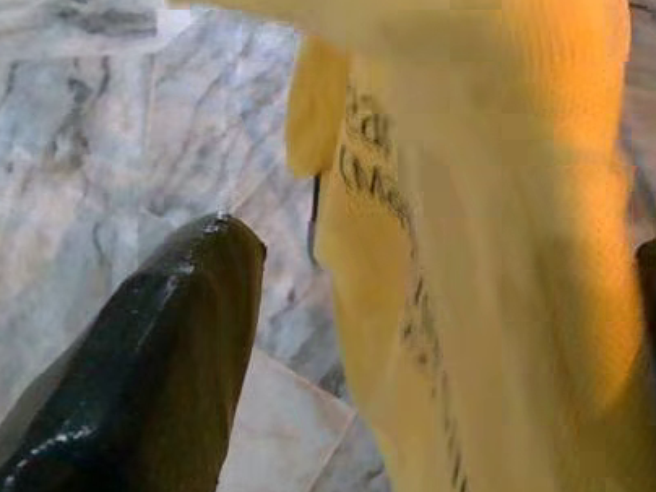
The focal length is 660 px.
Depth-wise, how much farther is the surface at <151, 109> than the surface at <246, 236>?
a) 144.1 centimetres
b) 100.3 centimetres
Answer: b) 100.3 centimetres
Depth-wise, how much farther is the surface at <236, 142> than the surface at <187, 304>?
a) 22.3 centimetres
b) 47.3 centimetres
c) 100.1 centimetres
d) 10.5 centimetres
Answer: c) 100.1 centimetres
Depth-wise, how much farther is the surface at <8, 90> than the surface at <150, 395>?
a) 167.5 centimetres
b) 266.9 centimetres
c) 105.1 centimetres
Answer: c) 105.1 centimetres
